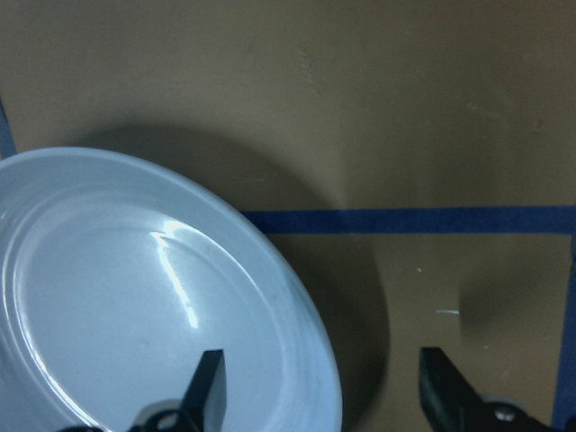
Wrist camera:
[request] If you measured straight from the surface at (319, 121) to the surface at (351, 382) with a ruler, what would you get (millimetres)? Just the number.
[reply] 111
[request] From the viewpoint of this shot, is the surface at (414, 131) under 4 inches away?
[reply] No.
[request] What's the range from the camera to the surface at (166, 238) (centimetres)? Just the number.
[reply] 17.8
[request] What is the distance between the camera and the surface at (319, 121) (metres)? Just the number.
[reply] 0.152
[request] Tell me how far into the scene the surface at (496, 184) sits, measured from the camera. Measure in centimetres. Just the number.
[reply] 14.3
